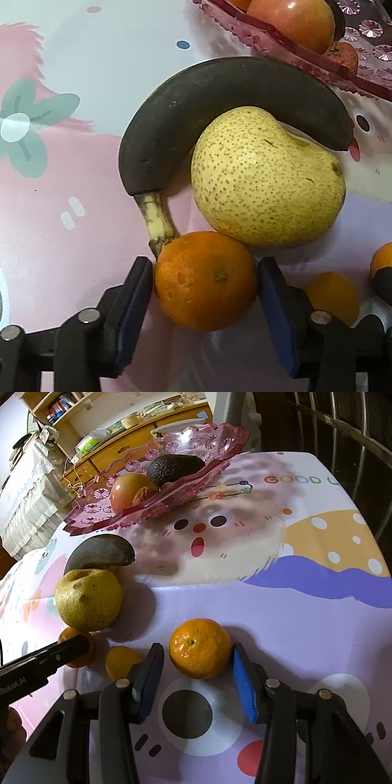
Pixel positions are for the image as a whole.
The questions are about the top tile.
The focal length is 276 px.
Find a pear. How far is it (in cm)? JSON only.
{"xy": [265, 178], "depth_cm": 9.9}
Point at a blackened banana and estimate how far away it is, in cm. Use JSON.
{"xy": [225, 93], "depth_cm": 12.1}
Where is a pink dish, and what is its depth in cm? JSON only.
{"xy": [372, 40], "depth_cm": 22.4}
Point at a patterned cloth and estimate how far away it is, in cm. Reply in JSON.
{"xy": [24, 26], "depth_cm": 16.4}
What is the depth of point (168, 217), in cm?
14.2
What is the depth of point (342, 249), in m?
0.165
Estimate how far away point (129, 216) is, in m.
0.138
